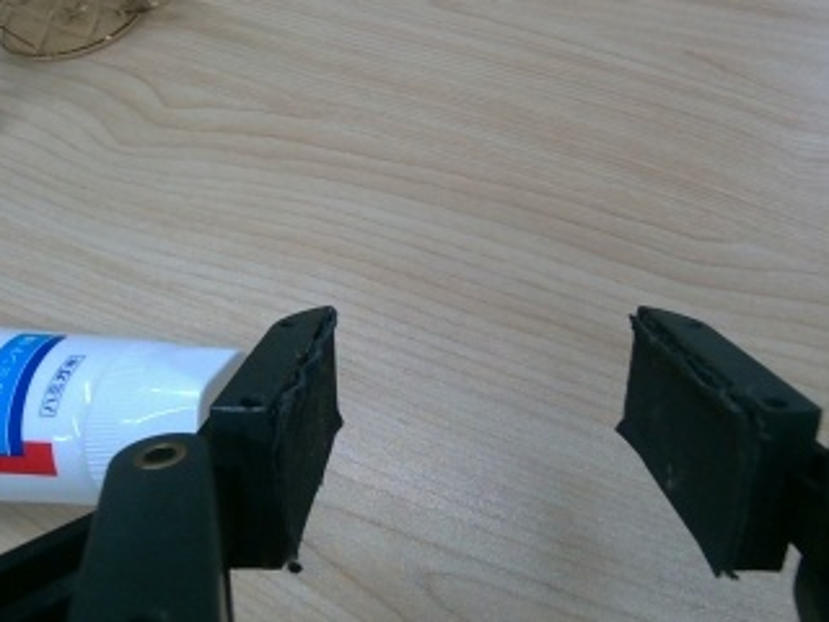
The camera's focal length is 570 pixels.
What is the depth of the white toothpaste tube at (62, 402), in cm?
13.1
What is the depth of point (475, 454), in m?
0.148
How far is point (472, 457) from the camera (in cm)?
14.8
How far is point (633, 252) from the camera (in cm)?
18.1
